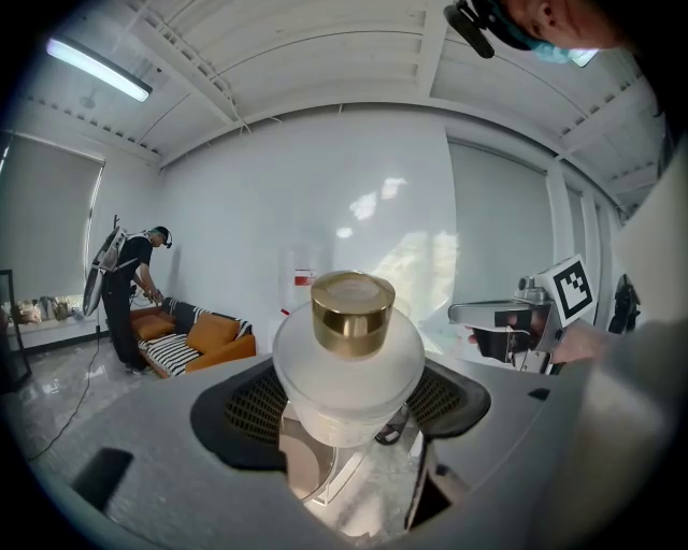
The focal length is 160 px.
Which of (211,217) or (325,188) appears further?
(211,217)

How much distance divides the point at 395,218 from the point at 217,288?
70.38 inches

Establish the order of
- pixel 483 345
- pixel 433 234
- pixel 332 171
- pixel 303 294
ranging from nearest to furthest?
1. pixel 483 345
2. pixel 303 294
3. pixel 433 234
4. pixel 332 171

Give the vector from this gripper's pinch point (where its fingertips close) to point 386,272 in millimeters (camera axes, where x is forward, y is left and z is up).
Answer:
(1056, -307, 62)

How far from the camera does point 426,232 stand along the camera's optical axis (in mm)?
1116

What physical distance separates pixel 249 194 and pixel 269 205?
28.7 cm

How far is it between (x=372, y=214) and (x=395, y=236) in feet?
0.788

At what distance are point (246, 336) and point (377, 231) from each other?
1432mm

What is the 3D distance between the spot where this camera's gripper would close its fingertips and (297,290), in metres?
0.929

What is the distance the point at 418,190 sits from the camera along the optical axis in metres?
1.113

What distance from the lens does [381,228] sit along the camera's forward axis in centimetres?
116.4

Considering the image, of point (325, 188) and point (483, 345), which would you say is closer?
point (483, 345)

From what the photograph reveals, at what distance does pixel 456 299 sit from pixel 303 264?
1.192m

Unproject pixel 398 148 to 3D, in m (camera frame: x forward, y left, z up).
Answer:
(1.123, -0.458, 1.046)

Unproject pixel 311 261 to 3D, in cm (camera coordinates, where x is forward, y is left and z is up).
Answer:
(102.8, 20.7, 7.7)

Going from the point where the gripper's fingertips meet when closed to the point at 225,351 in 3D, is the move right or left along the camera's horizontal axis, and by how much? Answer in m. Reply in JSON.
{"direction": "left", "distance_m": 0.899}

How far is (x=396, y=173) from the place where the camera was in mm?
1134

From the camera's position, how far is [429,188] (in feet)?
3.608

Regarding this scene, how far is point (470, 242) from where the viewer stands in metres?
1.131

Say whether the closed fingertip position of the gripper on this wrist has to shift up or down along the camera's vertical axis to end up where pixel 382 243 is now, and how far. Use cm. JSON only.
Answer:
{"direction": "up", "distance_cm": 27.7}

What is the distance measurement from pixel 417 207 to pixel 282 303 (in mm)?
1191

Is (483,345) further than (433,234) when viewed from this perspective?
No

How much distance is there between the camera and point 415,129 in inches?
42.88

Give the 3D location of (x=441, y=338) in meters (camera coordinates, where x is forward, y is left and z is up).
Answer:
(0.926, -0.638, -0.428)

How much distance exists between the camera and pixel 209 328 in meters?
1.170

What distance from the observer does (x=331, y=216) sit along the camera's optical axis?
48.07 inches

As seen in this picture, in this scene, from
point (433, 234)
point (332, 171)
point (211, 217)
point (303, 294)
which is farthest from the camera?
point (211, 217)
